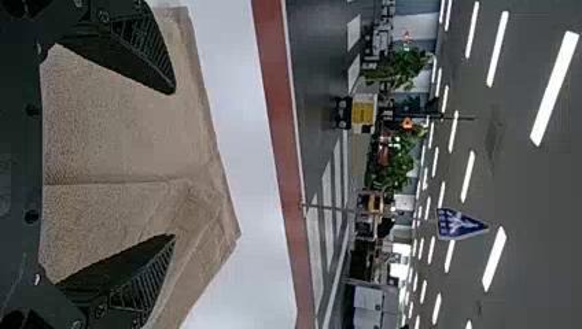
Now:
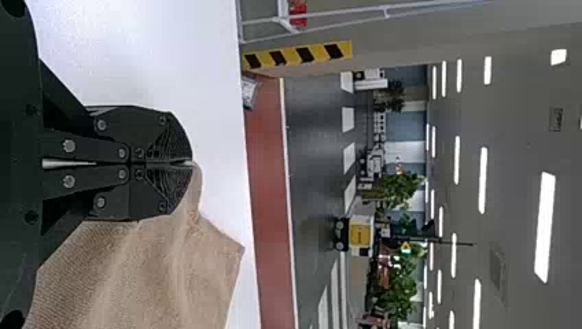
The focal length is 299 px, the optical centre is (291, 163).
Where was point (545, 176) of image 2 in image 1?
[568, 35]
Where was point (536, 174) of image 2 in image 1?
[557, 35]
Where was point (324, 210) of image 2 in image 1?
[327, 89]
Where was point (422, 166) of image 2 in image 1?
[431, 43]
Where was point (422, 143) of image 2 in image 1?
[435, 15]
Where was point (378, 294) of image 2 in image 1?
[377, 170]
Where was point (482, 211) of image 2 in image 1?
[489, 84]
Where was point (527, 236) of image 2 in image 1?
[531, 104]
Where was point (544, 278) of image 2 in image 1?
[538, 142]
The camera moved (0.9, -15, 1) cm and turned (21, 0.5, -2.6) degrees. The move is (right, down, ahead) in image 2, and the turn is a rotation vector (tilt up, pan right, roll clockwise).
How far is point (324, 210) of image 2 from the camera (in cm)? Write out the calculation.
Match in image 1: (327, 89)
Lens distortion: small
Without the rotation = (327, 89) rotated by (-21, -0.5, 2.6) degrees = (324, 202)
Parallax in y = 202 - 210 = -8 px, too small to triangulate
Depth ≈ 477.1 cm
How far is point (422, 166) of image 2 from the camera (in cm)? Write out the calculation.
Match in image 1: (431, 43)
Lens distortion: small
Without the rotation = (431, 43) rotated by (-21, -0.5, 2.6) degrees = (421, 164)
Parallax in y = 164 - 166 = -2 px, too small to triangulate
Depth ≈ 1366.9 cm
